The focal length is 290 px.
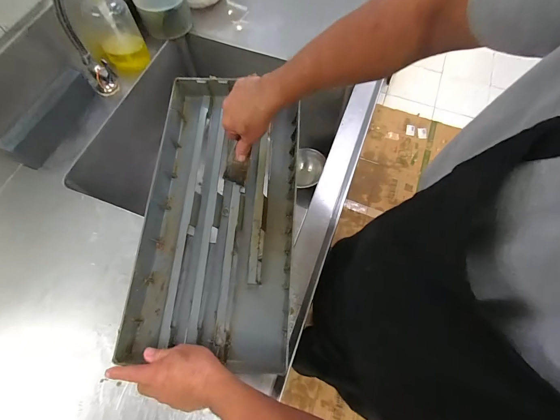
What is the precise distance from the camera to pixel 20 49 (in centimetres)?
62.2

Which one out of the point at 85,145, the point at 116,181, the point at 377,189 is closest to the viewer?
the point at 85,145

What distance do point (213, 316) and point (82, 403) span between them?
239 mm

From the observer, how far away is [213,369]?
385 mm

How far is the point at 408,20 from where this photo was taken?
0.980 feet

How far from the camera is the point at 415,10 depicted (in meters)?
0.288

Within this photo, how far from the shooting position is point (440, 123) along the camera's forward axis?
65.97 inches

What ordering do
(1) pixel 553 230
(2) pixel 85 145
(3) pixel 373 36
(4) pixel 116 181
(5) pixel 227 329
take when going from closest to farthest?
(1) pixel 553 230
(3) pixel 373 36
(5) pixel 227 329
(2) pixel 85 145
(4) pixel 116 181

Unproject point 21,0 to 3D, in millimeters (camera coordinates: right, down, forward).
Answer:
(-522, -424, 581)

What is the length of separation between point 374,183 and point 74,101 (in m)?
1.321

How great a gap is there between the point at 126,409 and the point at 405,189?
1.459 m

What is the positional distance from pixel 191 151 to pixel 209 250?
22.8cm

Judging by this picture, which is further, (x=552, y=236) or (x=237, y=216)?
(x=237, y=216)

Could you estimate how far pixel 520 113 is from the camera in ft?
0.658

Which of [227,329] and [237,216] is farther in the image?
[237,216]

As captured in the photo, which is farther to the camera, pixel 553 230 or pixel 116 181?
pixel 116 181

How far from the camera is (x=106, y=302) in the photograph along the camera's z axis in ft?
1.716

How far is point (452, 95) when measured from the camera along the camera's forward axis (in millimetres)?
1591

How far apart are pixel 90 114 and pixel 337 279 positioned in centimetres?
69.5

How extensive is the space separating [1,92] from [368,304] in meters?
0.938

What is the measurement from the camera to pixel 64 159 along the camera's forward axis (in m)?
0.647

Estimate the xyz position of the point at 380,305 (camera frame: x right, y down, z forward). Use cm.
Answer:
(20.1, 19.1, 57.3)

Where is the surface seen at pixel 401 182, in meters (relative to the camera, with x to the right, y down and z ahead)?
(0.649, -0.146, 1.535)
